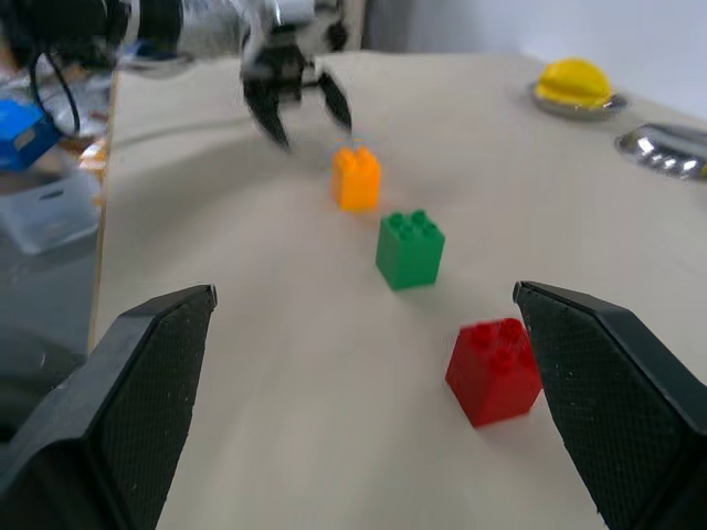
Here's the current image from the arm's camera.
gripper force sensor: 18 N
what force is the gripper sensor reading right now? 18 N
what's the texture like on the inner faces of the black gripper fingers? they have a fine grid-like, textured pattern.
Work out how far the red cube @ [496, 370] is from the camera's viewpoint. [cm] 18.7 cm
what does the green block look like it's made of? it looks like it's made of plastic.
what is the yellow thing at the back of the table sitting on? it's sitting on a shiny silver dish.
